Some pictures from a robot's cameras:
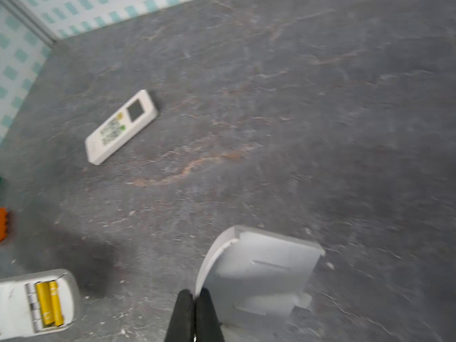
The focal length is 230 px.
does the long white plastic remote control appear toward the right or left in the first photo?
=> left
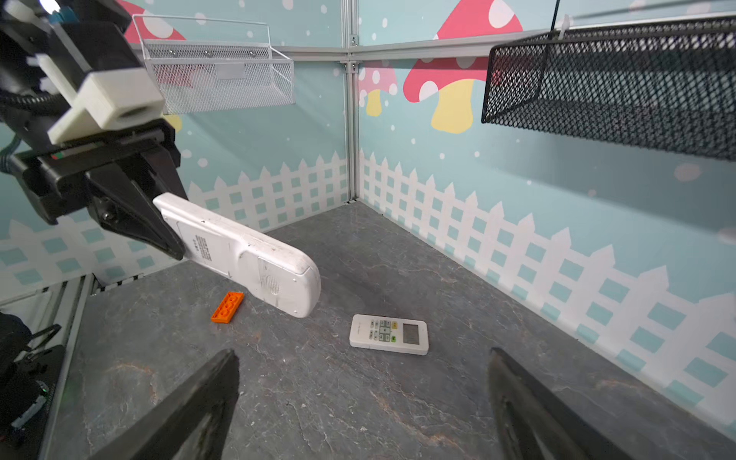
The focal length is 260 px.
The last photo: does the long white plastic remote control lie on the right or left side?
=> left
